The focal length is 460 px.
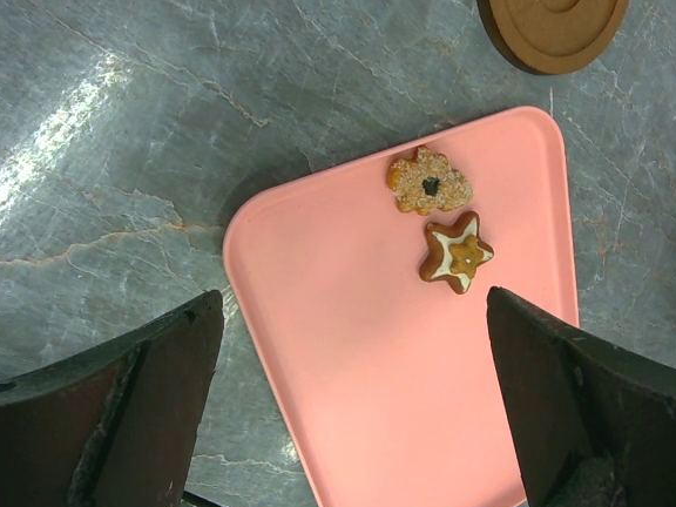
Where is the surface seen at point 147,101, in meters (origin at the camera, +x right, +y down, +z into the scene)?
(-0.087, -0.069, 0.211)

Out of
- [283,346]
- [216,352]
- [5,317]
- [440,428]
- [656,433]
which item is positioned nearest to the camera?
[656,433]

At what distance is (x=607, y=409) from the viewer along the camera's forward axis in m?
0.07

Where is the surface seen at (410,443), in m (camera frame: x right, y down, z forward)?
(0.051, 0.133, 0.322)

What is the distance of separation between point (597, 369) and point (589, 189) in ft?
0.93

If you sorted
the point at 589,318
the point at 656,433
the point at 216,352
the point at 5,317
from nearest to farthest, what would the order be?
the point at 656,433 < the point at 216,352 < the point at 5,317 < the point at 589,318

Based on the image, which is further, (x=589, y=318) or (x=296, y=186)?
(x=589, y=318)

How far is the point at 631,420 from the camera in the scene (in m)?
0.07

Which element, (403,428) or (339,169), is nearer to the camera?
(339,169)

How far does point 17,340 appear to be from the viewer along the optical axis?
0.22 m

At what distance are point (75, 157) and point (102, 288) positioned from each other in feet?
0.20

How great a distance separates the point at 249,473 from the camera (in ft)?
0.93

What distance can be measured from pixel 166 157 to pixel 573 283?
277 mm

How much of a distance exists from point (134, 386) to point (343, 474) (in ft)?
0.81

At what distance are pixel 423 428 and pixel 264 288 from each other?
0.16 metres

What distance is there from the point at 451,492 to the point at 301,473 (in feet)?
0.42

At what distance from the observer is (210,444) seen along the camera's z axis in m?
0.27

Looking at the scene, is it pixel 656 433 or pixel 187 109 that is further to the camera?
pixel 187 109

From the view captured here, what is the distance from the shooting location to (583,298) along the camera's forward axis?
34.8 centimetres

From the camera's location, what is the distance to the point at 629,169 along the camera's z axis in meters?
0.33

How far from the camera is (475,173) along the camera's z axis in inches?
10.99

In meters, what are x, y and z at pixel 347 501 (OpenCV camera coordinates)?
(0.007, 0.169, 0.315)

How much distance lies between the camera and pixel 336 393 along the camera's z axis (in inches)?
11.34
